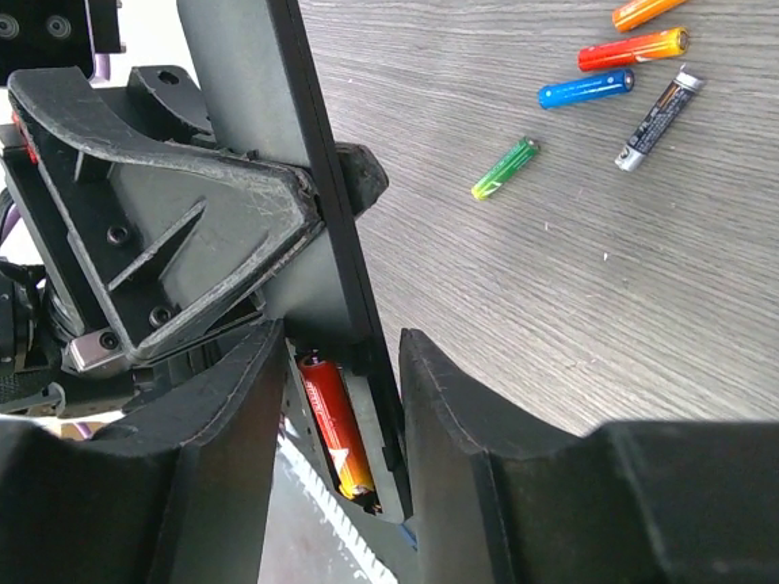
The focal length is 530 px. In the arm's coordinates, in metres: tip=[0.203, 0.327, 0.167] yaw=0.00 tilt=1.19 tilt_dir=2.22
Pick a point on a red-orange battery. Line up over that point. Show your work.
Red-orange battery: at (320, 376)
Where the gripper would land: (341, 337)
Offset right in the image ≈ 0.004 m
Offset up in the image ≈ -0.009 m
Image right, in the arm's axes = (cos(yaw), sin(yaw)) = (cos(0.00), sin(0.00)) = (1.000, 0.000)
Image up, in the arm's axes = (-sin(yaw), cos(yaw)) = (0.000, 1.000)
Move = offset right × image right + offset up × image up = 0.004 × (1.000, 0.000) + (-0.009) × (0.000, 1.000) = (0.004, -0.009) m
Target = tip + move = (0.203, 0.327) + (0.004, -0.009) = (0.207, 0.318) m
Distance to move = √(0.004² + (-0.009)²) = 0.010 m
Lined up to begin with (within 0.02 m)? 0.010 < 0.02, so yes
